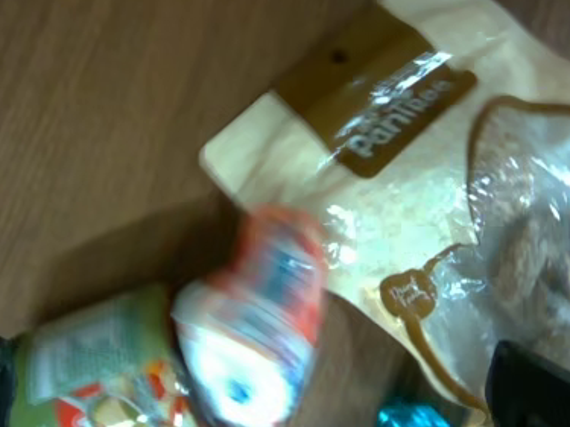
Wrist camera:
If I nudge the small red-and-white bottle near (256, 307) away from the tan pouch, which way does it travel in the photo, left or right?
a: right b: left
b
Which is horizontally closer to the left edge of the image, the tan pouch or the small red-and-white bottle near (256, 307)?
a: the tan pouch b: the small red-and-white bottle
b
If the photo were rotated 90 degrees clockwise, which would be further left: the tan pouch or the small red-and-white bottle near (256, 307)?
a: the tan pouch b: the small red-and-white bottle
b
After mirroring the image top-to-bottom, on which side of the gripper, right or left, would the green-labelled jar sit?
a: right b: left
b
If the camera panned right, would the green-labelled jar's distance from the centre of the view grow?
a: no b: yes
b
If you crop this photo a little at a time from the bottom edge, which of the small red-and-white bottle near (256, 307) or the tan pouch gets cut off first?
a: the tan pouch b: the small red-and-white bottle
b
